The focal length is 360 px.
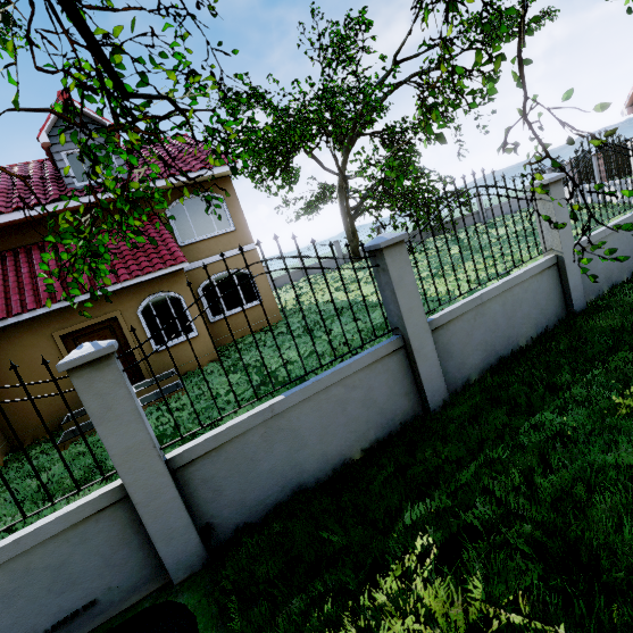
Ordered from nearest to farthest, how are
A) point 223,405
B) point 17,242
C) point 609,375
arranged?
point 609,375, point 223,405, point 17,242

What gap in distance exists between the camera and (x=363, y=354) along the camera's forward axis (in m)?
4.83

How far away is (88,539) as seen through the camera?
3449 mm

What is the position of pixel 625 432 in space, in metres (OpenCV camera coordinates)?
(2.98, 1.12, 3.52)

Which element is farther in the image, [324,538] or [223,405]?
[223,405]

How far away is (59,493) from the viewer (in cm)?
579

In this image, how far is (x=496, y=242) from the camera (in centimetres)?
1614

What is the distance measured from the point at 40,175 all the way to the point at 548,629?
690 inches

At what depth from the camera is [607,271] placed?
729cm

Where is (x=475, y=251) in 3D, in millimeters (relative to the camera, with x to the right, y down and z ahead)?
(6902, -2804, 15839)

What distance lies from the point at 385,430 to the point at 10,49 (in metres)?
5.22

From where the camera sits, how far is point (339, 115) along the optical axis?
1826 centimetres

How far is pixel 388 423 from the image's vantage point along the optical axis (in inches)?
196

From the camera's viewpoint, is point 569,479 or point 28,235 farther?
point 28,235

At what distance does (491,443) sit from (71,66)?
606 centimetres

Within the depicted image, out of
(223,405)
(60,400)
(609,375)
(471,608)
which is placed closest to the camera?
(471,608)

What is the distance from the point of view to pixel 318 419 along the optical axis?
4.51 metres

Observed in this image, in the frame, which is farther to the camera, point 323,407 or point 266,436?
point 323,407

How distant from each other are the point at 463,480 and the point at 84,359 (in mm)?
3771

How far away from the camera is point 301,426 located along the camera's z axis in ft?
14.5

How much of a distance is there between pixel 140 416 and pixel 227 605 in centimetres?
190

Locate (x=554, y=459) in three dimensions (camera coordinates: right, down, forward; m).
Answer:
(2.28, 1.37, 3.49)

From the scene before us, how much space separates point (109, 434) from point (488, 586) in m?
3.42
